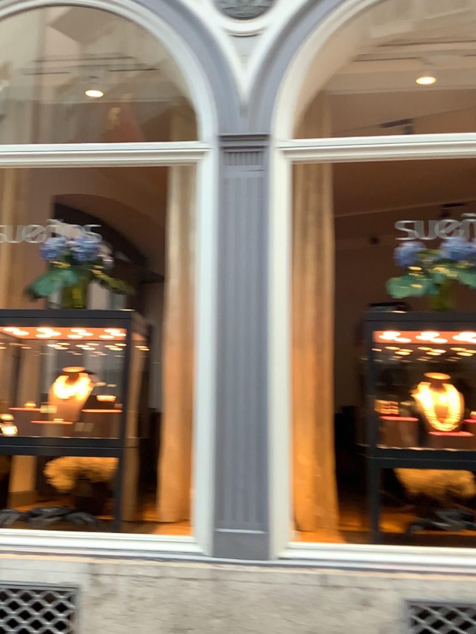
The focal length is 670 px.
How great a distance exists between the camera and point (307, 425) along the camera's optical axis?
3261 millimetres

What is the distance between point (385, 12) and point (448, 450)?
2.35 metres

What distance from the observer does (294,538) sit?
3.22 m

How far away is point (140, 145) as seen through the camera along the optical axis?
11.7ft

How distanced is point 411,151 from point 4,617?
3023mm

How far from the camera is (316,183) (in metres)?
3.45

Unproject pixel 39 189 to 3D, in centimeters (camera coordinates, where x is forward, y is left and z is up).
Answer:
(457, 138, 89)

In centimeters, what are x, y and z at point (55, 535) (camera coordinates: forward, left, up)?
(323, 88, -106)

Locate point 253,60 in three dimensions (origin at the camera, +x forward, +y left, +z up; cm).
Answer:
(355, -8, 138)

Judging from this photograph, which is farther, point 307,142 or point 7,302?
point 7,302

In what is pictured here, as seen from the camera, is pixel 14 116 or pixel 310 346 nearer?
pixel 310 346

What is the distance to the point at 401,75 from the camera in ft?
14.1

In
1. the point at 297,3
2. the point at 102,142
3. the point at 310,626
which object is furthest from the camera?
the point at 102,142

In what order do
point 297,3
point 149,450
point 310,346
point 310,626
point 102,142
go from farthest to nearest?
point 102,142 → point 149,450 → point 297,3 → point 310,346 → point 310,626

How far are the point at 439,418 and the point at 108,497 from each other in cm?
210

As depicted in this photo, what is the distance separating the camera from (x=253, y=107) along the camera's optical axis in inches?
138

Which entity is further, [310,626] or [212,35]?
[212,35]

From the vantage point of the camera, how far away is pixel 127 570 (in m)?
3.13

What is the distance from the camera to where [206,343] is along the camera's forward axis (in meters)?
3.28

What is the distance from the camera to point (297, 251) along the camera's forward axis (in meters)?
3.38

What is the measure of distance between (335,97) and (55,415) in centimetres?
276

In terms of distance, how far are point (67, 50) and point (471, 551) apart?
355 centimetres

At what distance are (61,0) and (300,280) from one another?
2078mm
